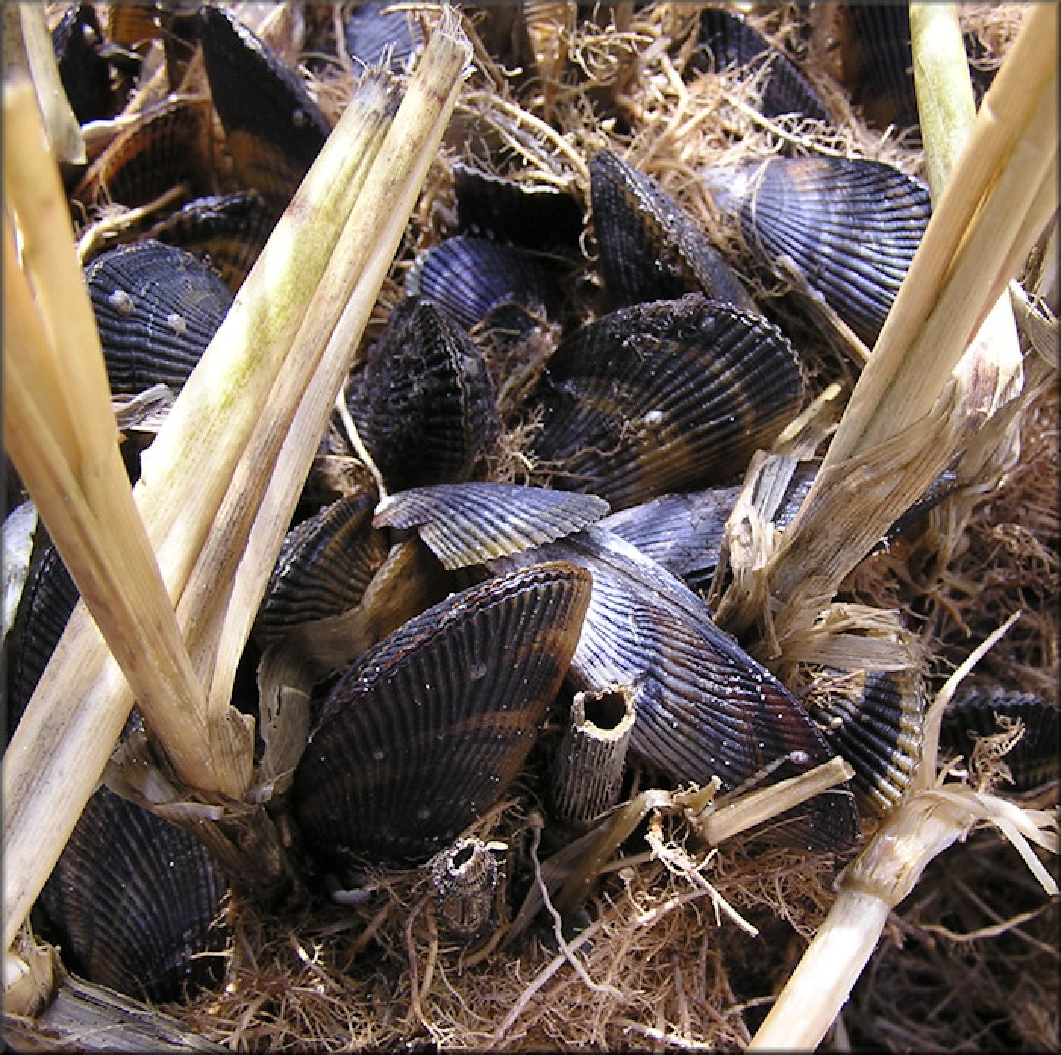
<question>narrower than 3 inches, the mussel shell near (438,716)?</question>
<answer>Yes</answer>
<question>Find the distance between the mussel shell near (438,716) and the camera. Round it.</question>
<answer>28 centimetres</answer>
